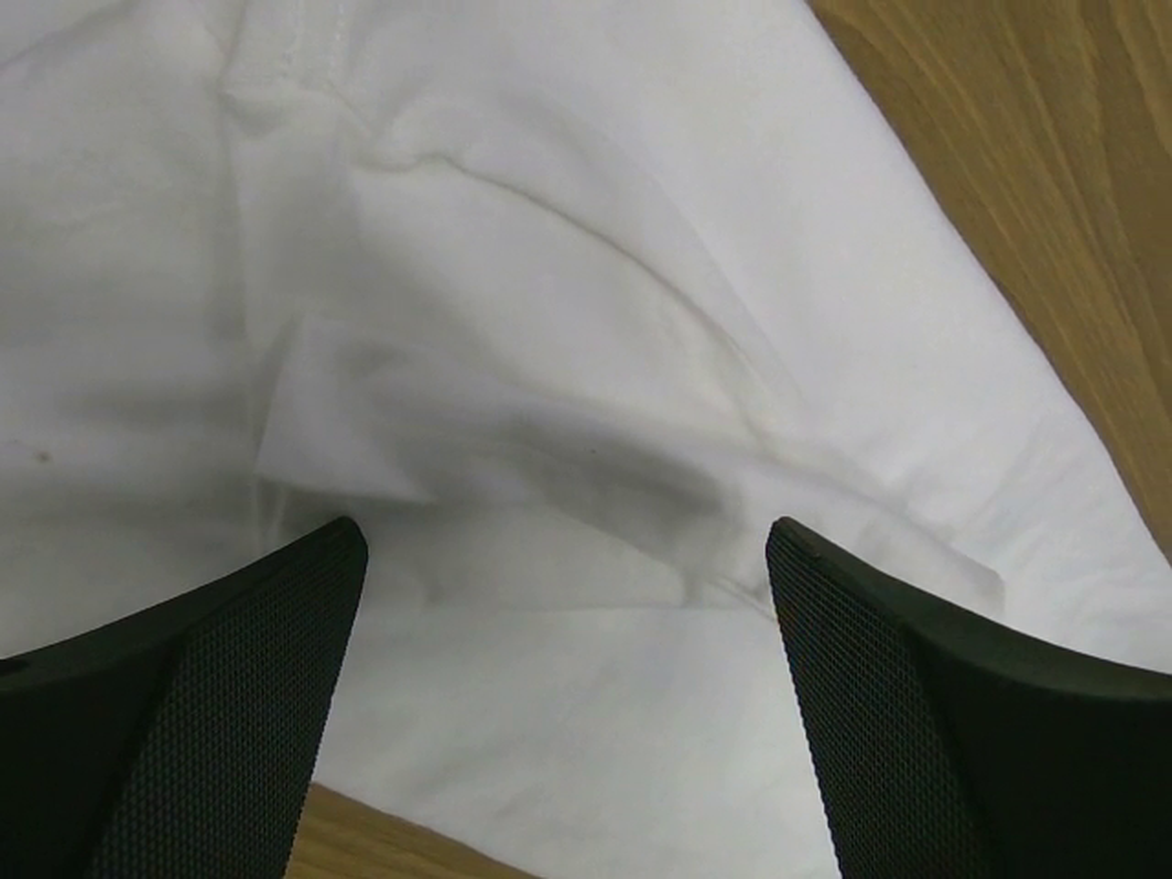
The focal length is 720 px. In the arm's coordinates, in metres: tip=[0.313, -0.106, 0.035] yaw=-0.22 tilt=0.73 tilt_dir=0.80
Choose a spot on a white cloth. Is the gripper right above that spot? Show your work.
White cloth: at (572, 293)
Spot straight below the gripper: (546, 525)
Gap right in the image ≈ 0.008 m
Gap up in the image ≈ 0.049 m
Image right, in the arm's axes = (cos(yaw), sin(yaw)) = (cos(-0.22), sin(-0.22)) = (0.976, -0.218)
Image up, in the arm's axes = (-sin(yaw), cos(yaw)) = (0.218, 0.976)
Move = gap right · image right + gap up · image up = 0.008 · (0.976, -0.218) + 0.049 · (0.218, 0.976) = (0.018, 0.046) m
New position = tip + move = (0.313, -0.106) + (0.018, 0.046) = (0.331, -0.060) m
Distance to move = √(0.018² + 0.046²) = 0.049 m
Lined up (within 0.02 m)? 0.049 ≥ 0.02, so no
